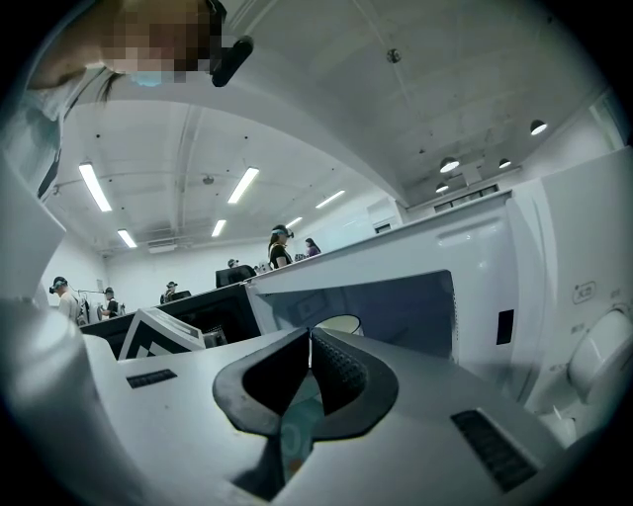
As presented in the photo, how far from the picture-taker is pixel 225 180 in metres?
3.150

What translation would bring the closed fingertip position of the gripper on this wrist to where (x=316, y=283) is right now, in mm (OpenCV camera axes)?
(9, -25, 30)

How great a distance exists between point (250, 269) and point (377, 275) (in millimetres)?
1300

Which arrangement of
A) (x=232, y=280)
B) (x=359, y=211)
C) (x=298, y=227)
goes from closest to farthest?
(x=232, y=280) → (x=359, y=211) → (x=298, y=227)

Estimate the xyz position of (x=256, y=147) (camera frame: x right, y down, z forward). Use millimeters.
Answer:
(-1195, -2180, 2596)

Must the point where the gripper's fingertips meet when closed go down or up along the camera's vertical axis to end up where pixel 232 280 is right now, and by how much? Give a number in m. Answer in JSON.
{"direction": "down", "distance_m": 0.162}

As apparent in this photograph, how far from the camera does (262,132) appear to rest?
2.285m

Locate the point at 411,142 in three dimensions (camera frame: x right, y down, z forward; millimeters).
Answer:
(2553, -2901, 2975)

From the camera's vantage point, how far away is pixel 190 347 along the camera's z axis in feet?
0.312

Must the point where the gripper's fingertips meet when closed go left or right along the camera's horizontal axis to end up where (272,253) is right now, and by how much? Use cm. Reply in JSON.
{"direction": "left", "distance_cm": 42.1}

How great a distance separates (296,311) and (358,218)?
5222 millimetres

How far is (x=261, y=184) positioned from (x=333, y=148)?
3.104m

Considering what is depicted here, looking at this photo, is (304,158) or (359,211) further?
(359,211)

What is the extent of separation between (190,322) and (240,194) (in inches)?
128.46

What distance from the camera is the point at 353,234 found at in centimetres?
520.6

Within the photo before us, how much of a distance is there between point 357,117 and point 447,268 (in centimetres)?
343.6

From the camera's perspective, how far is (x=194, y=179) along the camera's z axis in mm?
2649

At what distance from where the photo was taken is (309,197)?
5.553m

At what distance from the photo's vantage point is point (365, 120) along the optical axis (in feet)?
7.529

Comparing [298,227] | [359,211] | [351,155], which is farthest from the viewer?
[298,227]

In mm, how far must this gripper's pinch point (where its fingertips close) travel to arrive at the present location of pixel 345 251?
62

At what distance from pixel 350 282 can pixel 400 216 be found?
17.346 ft

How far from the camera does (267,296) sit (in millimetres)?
271

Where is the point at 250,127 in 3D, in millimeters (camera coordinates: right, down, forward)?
(-1138, -2237, 2081)

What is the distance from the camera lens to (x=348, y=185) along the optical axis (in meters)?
5.079

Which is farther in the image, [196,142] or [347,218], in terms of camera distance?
[347,218]

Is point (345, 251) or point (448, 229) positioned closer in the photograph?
point (448, 229)
